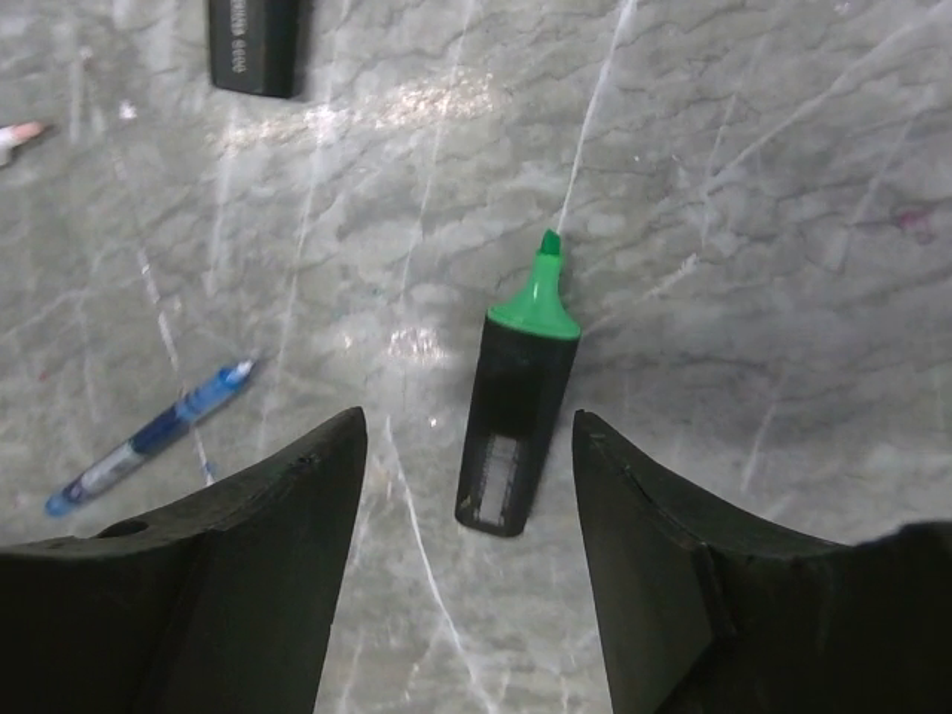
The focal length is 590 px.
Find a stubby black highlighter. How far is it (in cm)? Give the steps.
Location: (530, 335)
Opposite edges: (478, 370), (563, 394)
Size in the image = √((563 - 478)² + (394 - 370)²) = 88 px
Actual size ≈ 2.6 cm
Distance = focal length · actual size / size in the image = 590 · 2.6 / 88 = 17.4 cm
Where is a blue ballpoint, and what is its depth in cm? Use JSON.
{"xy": [203, 400], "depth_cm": 20.0}
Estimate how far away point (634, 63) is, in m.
0.151
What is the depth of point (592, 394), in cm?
18.1
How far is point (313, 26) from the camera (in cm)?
16.2
